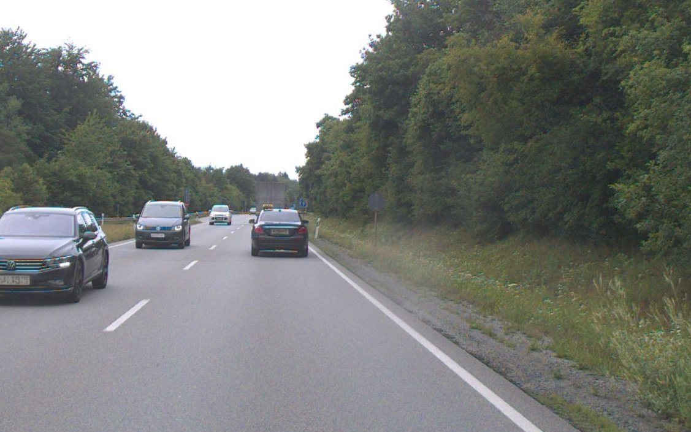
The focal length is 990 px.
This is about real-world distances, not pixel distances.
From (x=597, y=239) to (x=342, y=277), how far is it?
5.93 meters

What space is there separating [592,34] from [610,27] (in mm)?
1113

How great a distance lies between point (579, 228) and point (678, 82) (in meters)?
7.94

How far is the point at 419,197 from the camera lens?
42557mm

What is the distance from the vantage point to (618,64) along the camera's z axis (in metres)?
18.5

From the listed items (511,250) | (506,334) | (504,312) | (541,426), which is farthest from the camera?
(511,250)

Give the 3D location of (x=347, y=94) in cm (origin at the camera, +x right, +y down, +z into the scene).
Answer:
(12, -842, 7213)

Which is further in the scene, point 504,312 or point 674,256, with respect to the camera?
point 674,256

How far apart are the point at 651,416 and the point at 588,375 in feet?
6.90

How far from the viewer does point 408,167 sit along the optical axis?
1818 inches

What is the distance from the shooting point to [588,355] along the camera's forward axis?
1072 cm

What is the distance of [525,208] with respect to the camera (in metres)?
26.9

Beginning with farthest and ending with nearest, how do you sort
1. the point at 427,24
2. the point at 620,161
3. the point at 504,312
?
the point at 427,24 > the point at 620,161 > the point at 504,312

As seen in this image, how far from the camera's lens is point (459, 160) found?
3116cm

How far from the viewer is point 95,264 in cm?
1707

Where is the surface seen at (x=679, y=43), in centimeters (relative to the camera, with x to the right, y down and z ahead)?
(580, -286, 1760)

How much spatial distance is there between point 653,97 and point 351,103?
5380cm

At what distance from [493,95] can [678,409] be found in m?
13.7

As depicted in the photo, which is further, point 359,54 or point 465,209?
point 359,54

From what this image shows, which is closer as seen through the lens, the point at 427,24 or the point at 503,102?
the point at 503,102

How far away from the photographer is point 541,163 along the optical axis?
72.8 feet

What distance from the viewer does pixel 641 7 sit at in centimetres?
1958

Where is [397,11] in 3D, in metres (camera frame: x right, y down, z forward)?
(2.54, -9.59, 48.90)
